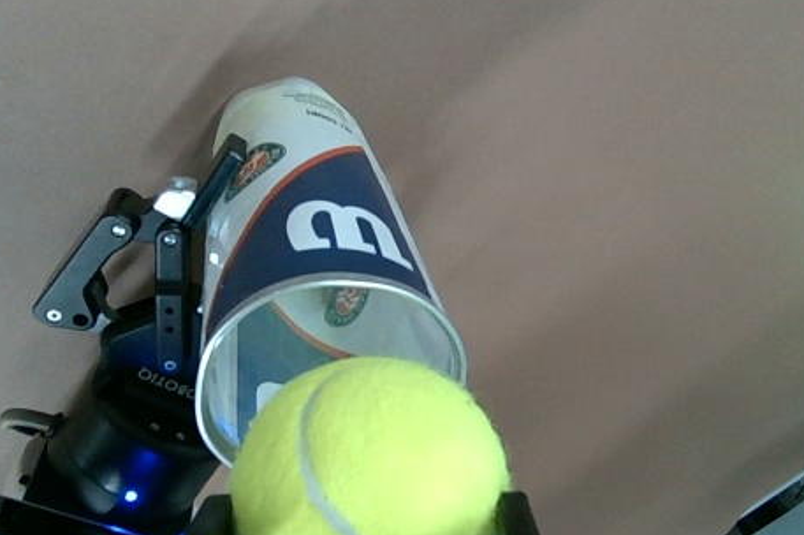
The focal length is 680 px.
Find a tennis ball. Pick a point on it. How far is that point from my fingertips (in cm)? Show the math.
Where the fingertips would meet: at (365, 521), depth ≈ 16.4 cm
Tennis ball: at (368, 509), depth ≈ 13.2 cm
Ahead = object depth - fingertip depth = 13.2 - 16.4 = -3.2 cm
Right of the fingertips ≈ 0.3 cm
Down from the fingertips ≈ -1.4 cm
Distance = sqrt(ahead^2 + right^2 + down^2) = sqrt((-3.2)^2 + 0.3^2 + (-1.4)^2) = 3.5 cm
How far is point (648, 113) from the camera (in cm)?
41.1
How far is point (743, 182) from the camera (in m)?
0.461
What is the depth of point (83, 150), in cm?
34.0
